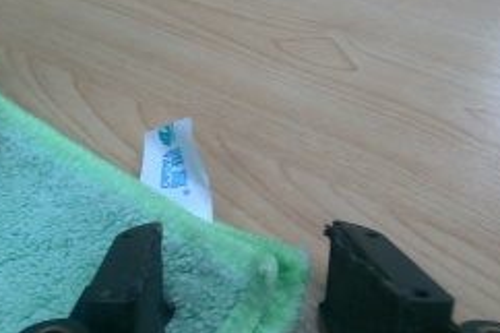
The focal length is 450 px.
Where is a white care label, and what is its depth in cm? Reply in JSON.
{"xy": [178, 168], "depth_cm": 10.7}
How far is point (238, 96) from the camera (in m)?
0.15
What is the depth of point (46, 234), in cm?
10.0
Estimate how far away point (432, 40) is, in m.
0.16
